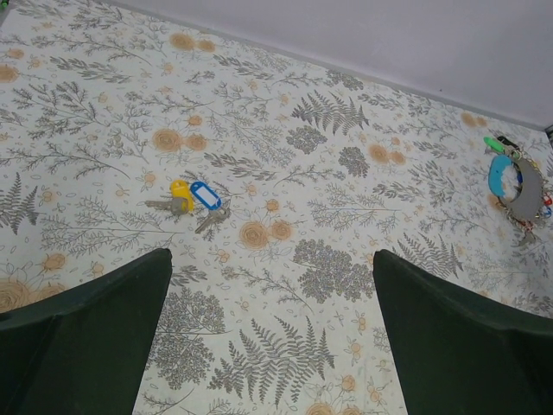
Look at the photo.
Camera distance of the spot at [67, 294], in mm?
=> About 93 millimetres
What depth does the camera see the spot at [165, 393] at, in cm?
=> About 34.8 centimetres
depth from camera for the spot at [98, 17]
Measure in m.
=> About 0.523 metres
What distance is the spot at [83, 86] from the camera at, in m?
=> About 0.464 metres
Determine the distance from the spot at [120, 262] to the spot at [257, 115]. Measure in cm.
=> About 30.5 centimetres
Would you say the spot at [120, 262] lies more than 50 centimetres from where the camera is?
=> Nope
